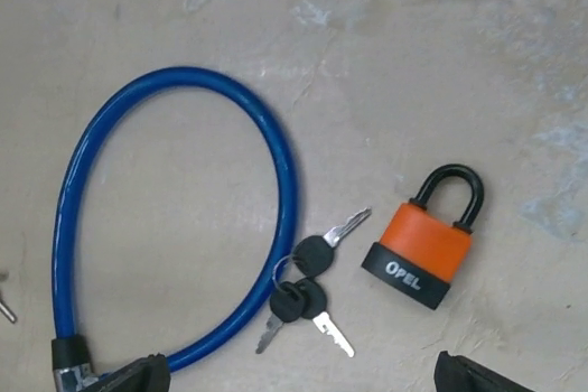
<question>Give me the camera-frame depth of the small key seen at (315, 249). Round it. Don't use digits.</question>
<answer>Twenty-eight centimetres.</answer>
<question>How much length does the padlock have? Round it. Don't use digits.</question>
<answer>Seven centimetres.</answer>
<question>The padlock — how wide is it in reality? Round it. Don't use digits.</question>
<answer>Four centimetres.</answer>
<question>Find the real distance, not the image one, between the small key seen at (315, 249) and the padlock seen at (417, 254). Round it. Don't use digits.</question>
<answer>Six centimetres.</answer>
